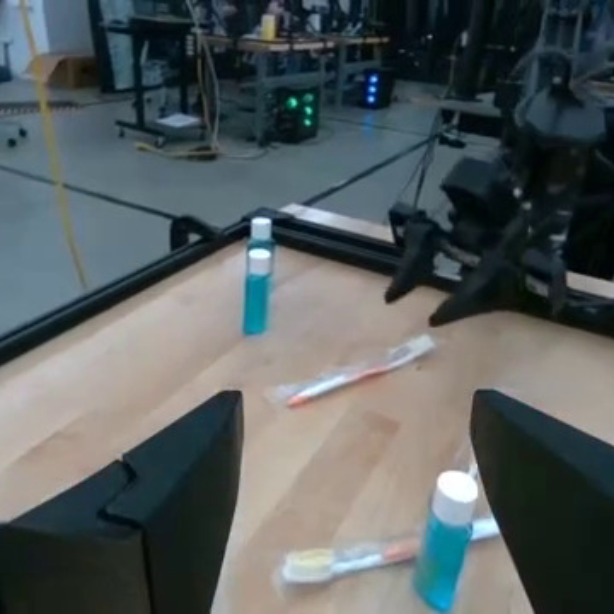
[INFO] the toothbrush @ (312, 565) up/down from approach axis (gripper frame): 8.3 in down.
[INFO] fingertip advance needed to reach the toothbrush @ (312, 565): 6.8 in.
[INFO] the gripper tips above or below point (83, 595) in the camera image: Above.
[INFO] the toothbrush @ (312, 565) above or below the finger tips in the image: Below.
